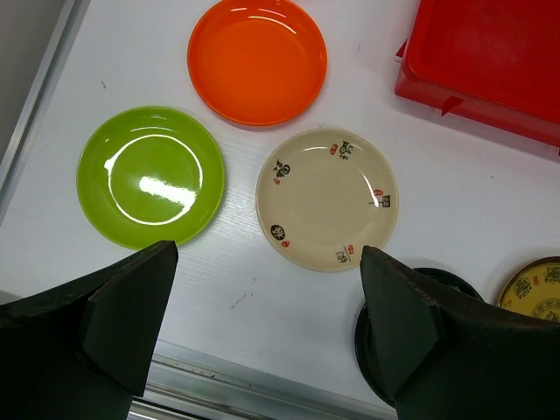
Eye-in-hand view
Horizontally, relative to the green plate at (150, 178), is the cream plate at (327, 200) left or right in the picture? right
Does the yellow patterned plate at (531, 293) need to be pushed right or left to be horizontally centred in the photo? left
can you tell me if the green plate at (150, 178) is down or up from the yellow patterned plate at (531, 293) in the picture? up
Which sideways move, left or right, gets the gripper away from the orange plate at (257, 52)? right
